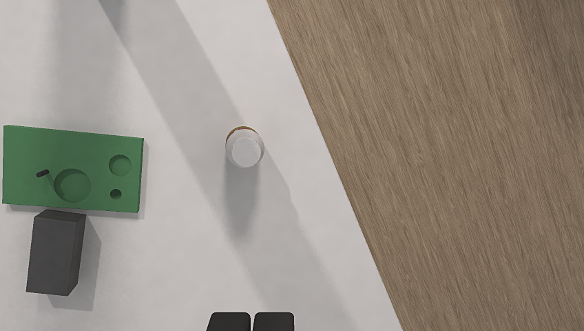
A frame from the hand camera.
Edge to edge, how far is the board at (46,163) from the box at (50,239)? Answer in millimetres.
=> 6
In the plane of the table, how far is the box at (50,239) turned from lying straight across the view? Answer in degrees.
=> 79
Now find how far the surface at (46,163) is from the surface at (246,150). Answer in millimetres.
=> 243
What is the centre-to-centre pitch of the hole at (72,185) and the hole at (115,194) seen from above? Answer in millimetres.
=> 49
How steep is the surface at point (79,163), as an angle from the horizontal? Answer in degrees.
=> 0
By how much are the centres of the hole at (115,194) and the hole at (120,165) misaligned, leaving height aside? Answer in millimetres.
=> 36
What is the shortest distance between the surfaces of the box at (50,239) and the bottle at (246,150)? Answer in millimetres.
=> 189
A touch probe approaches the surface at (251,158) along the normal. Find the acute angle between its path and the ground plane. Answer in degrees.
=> 90
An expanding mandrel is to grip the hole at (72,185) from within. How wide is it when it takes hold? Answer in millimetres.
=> 41
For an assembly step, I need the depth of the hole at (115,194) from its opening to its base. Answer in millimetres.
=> 9
